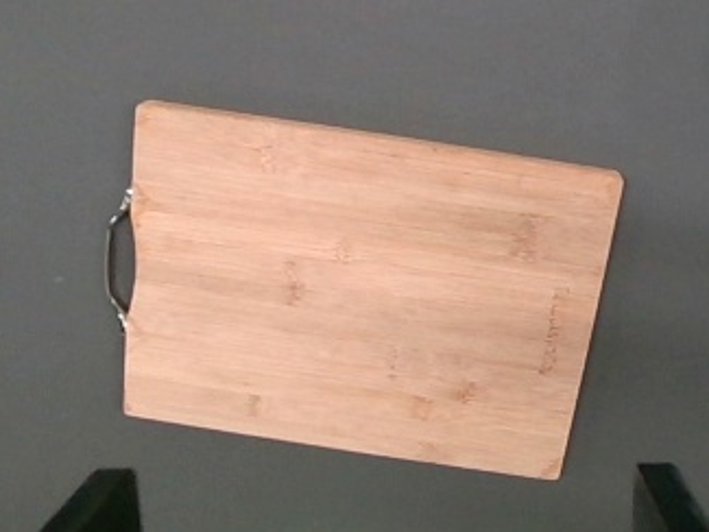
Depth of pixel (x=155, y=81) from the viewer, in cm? roughly 58cm
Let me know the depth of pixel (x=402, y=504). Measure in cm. roughly 67cm
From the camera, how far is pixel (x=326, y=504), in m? roughly 0.68m
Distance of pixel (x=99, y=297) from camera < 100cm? yes
